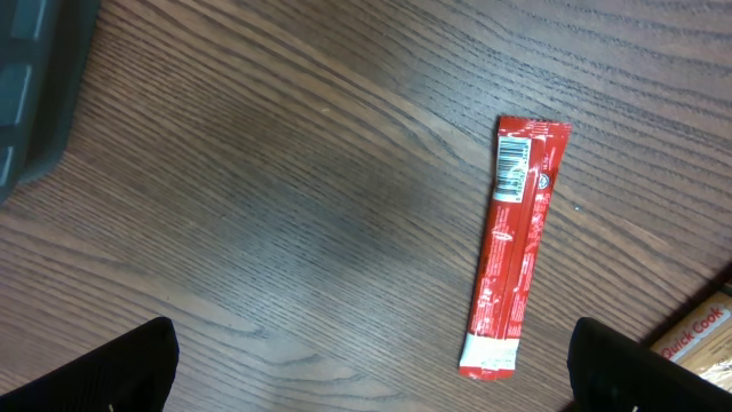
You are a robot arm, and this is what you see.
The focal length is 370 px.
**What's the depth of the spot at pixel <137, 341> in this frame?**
Around 8.2 centimeters

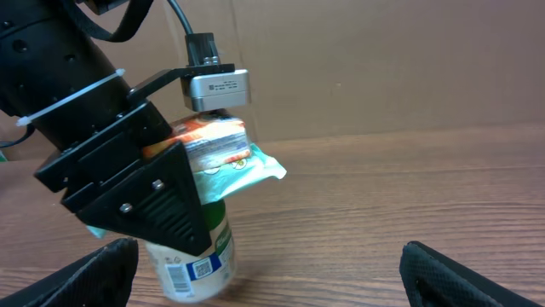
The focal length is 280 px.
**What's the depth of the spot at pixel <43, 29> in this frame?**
Around 14.1 centimeters

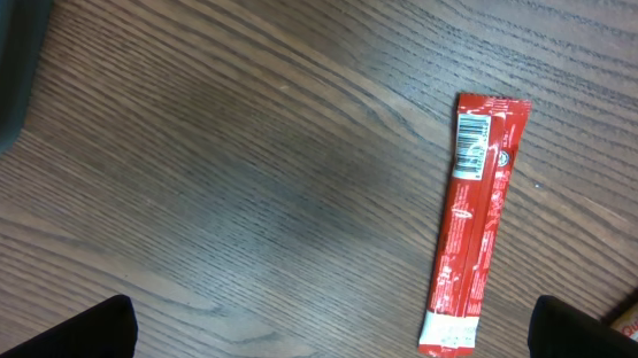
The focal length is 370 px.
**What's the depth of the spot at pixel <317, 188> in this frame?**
Around 20.8 centimeters

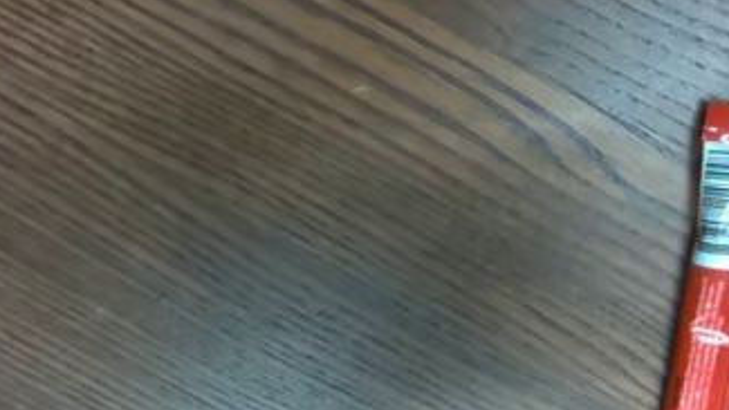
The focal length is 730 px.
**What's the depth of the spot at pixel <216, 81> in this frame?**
Around 20.5 centimeters

